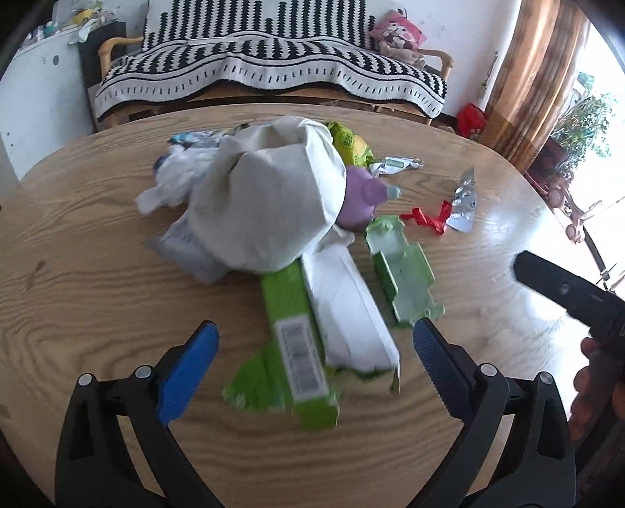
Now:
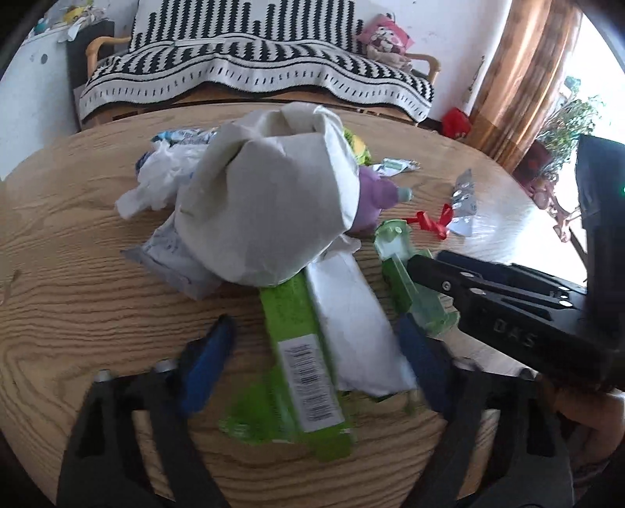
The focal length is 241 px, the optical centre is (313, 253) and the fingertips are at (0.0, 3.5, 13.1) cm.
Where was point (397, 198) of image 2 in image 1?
[387, 196]
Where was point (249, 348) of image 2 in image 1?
[252, 326]
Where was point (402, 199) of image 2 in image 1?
[391, 198]
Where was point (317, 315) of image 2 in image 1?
[310, 299]
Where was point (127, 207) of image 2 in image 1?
[146, 204]
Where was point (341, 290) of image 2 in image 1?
[332, 278]
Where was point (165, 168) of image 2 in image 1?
[180, 170]
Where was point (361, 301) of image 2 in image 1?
[351, 288]
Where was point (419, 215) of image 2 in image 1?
[415, 212]
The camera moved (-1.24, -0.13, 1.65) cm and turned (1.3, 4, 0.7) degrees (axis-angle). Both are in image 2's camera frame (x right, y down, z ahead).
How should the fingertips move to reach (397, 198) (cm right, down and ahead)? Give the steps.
Match in image 1: (387, 196)
Lens distortion: small
With the camera's turn undone = (387, 196) rotated by (-1.3, -4, -0.7) degrees = (368, 202)
Parallax in x = 368 - 397 = -29 px
Pixels from centre = 368 - 313 = 55 px
Depth = (focal length × move right - pixels from centre × move ahead) / parallax = (241 × (-1.24) - 55 × 1.65) / (-29) = (-298.84 - 90.75) / (-29) = -389.59 / (-29) = 13.4 cm
Right of the camera ≈ 5.0 cm
Down from the camera ≈ -3.3 cm
Offset = (right, down, depth) - fingertips = (5.0, -3.3, 13.4) - (0.0, 3.5, 13.1) = (5.0, -6.8, 0.3) cm
Would the fingertips close on that exact spot? no
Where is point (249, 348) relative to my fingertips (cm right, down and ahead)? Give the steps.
Match in image 1: (252, 326)
Lens distortion: small
With the camera's turn undone = (252, 326) rotated by (-1.3, -4, -0.7) degrees = (234, 334)
Parallax in x = 234 - 249 = -15 px
Pixels from centre = 234 - 313 = -79 px
Depth = (focal length × move right - pixels from centre × move ahead) / parallax = (241 × (-1.24) - (-79) × 1.65) / (-15) = (-298.84 - (-130.35)) / (-15) = -168.49 / (-15) = 11.2 cm
Right of the camera ≈ -3.2 cm
Down from the camera ≈ 4.8 cm
Offset = (right, down, depth) - fingertips = (-3.2, 4.8, 11.2) - (0.0, 3.5, 13.1) = (-3.2, 1.3, -1.9) cm
Would the fingertips close on that exact spot? maybe
